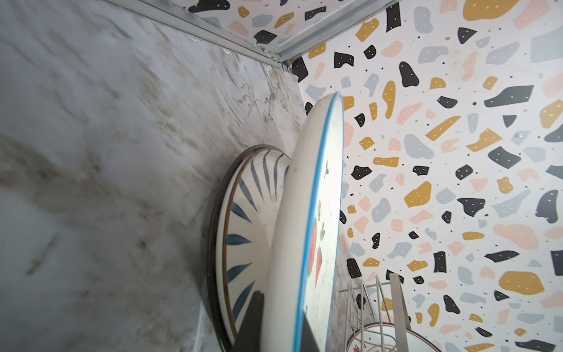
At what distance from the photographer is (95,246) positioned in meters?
0.104

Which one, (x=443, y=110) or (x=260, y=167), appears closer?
(x=260, y=167)

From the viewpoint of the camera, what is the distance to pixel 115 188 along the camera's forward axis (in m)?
0.118

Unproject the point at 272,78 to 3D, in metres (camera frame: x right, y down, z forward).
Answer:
(-0.015, -0.149, 0.354)

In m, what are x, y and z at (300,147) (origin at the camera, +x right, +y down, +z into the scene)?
(0.006, -0.009, 0.075)

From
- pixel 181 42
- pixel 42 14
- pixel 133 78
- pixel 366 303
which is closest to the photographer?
pixel 42 14

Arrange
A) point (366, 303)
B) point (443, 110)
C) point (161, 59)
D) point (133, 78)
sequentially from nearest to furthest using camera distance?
point (133, 78) < point (161, 59) < point (443, 110) < point (366, 303)

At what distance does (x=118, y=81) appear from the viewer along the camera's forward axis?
0.437ft

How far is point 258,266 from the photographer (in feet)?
0.601

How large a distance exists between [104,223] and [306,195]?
0.377 feet

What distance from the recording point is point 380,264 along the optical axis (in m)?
0.551

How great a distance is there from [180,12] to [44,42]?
0.203 m

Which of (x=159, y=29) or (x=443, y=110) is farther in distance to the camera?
(x=443, y=110)

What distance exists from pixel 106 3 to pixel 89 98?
0.224ft

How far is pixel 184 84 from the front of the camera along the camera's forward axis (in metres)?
0.181

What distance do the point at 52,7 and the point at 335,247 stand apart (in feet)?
0.880

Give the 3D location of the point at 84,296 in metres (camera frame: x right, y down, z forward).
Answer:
(-0.096, 0.054, 0.096)

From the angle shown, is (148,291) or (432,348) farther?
(432,348)

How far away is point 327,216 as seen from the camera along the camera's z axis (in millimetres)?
191

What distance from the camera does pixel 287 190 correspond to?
68mm

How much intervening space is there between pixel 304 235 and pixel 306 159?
0.024 m

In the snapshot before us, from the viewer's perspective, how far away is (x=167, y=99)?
0.163 meters

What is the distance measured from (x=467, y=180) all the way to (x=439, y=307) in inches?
11.92
